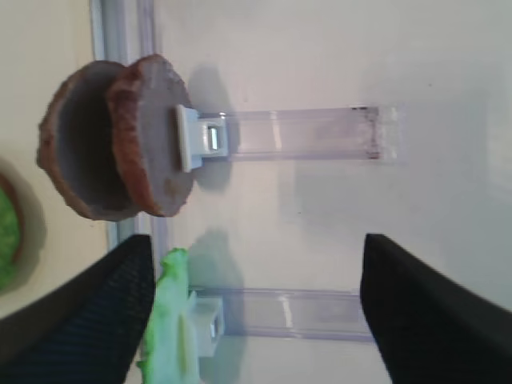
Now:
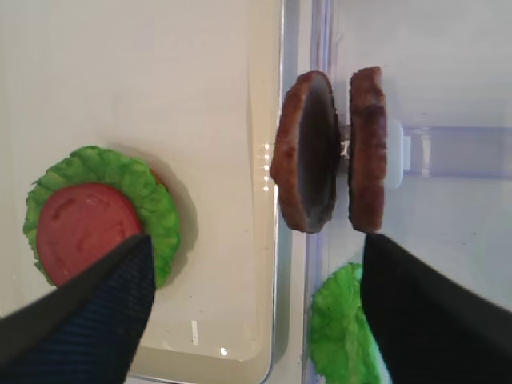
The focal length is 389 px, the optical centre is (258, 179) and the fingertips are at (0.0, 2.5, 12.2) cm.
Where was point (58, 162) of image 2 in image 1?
out of view
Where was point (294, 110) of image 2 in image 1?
[57, 98]
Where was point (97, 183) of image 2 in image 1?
out of view
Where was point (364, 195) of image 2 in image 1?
[128, 179]
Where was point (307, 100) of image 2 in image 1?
[76, 89]
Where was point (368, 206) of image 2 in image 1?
[135, 190]
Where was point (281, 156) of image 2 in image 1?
[43, 144]
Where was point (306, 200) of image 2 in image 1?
[82, 187]
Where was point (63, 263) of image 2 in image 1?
out of view
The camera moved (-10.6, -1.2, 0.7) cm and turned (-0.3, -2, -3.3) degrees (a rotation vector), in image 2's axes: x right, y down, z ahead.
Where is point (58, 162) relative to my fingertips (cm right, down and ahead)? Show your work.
Match in image 1: out of view, so can't triangulate
Depth ≈ 31.8 cm
Right of the camera = (x - centre x) · depth / focal length = (58 - 258) · 31.8 / 389 = -16.3 cm
Down from the camera = (y - centre y) · depth / focal length = (162 - 179) · 31.8 / 389 = -1.4 cm
Offset = (right, down, depth) - fingertips = (-16.3, -1.4, 31.8) - (0.0, 2.5, 12.2) = (-16.3, -3.9, 19.6) cm
Would the fingertips close on that exact spot? no
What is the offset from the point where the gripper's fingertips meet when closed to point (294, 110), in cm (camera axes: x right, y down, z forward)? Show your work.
Match in image 1: (57, 98)
Lens distortion: small
With the camera's turn undone = (57, 98) rotated by (0.3, 2, 3.3) degrees = (79, 86)
Shift in x = 79 - 294 = -215 px
Pixels from centre = 79 - 258 = -179 px
Depth = (focal length · move right - pixels from centre · move ahead) / shift = (389 · (-10.6) - (-179) · 0.7) / (-215) = (-4123.4 - (-125.3)) / (-215) = -3998.1 / (-215) = 18.6 cm
Right of the camera = (x - centre x) · depth / focal length = (294 - 258) · 18.6 / 389 = 1.7 cm
Down from the camera = (y - centre y) · depth / focal length = (110 - 179) · 18.6 / 389 = -3.3 cm
Offset = (right, down, depth) - fingertips = (1.7, -3.3, 18.6) - (0.0, 2.5, 12.2) = (1.7, -5.8, 6.4) cm
Would the fingertips close on that exact spot? no
